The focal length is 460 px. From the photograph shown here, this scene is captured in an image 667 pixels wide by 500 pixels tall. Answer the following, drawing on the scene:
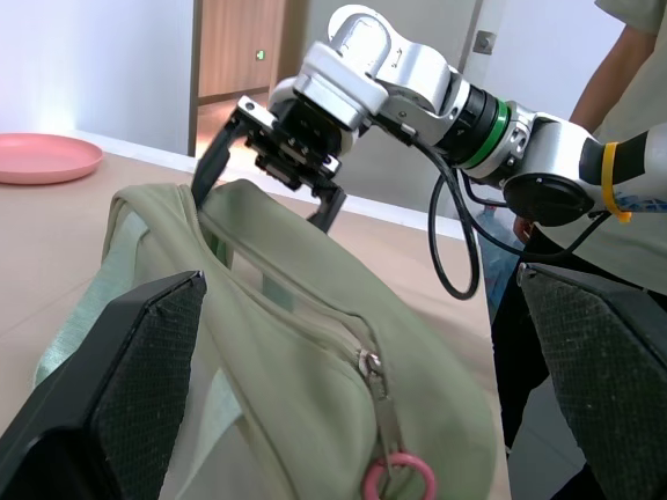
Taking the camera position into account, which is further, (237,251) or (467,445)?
(237,251)

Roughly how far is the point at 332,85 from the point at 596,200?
221mm

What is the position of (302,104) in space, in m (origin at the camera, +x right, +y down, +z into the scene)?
(-0.019, -0.091, 0.286)

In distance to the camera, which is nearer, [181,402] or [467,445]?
[181,402]

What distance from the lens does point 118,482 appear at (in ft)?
0.197

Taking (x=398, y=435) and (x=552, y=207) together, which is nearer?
(x=398, y=435)

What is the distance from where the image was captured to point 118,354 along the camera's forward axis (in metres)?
0.063

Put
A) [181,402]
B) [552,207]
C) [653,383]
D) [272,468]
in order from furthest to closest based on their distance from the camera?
[552,207], [272,468], [181,402], [653,383]

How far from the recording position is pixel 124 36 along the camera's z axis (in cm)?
87.2

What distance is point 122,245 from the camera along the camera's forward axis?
8.86 inches

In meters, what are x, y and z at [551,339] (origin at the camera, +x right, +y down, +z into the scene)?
(0.043, 0.018, 0.090)

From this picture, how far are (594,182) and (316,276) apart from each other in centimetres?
23.6

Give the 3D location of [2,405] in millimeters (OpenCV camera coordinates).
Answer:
(-207, 98, 273)

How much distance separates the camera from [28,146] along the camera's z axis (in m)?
0.687

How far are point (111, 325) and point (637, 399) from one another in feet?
0.262

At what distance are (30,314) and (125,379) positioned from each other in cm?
36.3

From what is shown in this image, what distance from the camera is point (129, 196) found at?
230mm

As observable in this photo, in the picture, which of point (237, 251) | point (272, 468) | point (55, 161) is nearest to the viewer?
point (272, 468)

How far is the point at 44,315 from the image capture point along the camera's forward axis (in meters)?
0.356

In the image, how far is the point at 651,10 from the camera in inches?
26.91

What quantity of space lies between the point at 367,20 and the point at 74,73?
2.337ft

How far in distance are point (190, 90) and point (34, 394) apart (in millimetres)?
1158

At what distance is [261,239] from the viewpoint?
254mm
